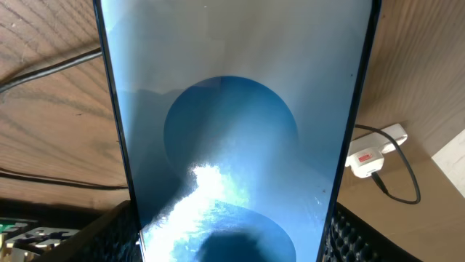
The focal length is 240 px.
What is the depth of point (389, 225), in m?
0.698
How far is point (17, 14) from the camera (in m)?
0.124
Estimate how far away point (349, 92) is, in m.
0.074
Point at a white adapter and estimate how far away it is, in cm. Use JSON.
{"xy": [368, 146], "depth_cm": 39.8}
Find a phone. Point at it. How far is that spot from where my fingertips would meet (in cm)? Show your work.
Where the fingertips would meet: pixel (232, 215), depth ≈ 9.5 cm
Phone: pixel (236, 72), depth ≈ 7.2 cm
Ahead = object depth - fingertip depth = 7.2 - 9.5 = -2.3 cm
Right of the fingertips ≈ 0.2 cm
Down from the fingertips ≈ -5.2 cm
Distance = √(ahead² + right² + down²) = √((-2.3)² + 0.2² + (-5.2)²) = 5.7 cm
